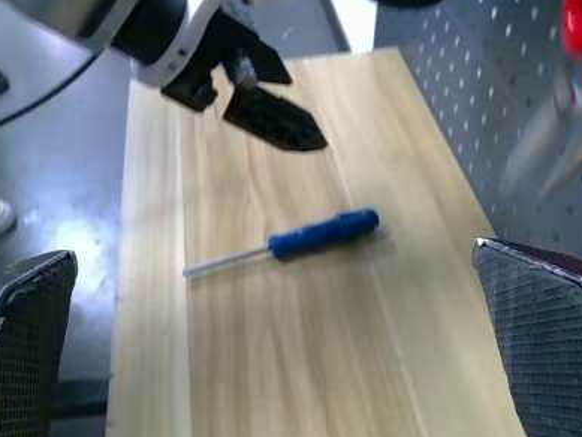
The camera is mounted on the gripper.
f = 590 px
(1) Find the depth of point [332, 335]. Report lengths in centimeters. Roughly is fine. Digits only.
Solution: 39
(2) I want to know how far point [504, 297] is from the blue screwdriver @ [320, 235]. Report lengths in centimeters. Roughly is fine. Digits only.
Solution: 34
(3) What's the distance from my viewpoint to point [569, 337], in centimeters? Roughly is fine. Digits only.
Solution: 8
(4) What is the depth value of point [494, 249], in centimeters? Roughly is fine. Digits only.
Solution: 10
